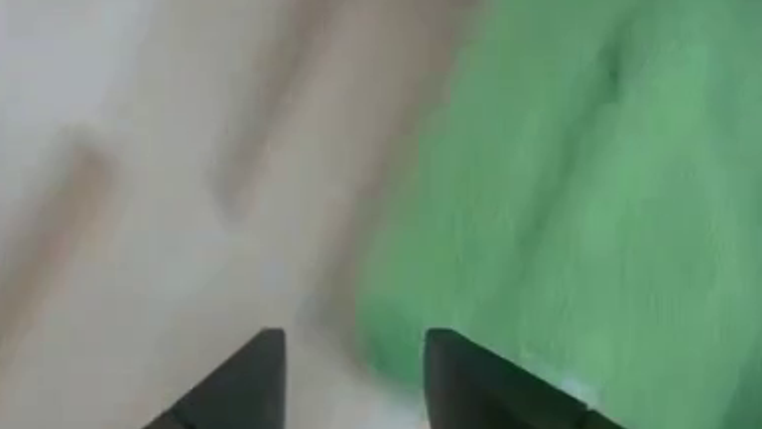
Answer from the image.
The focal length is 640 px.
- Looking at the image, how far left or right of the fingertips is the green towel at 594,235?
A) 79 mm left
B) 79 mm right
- B) 79 mm right
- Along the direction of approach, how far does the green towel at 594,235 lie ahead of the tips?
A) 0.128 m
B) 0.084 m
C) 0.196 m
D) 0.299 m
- B) 0.084 m
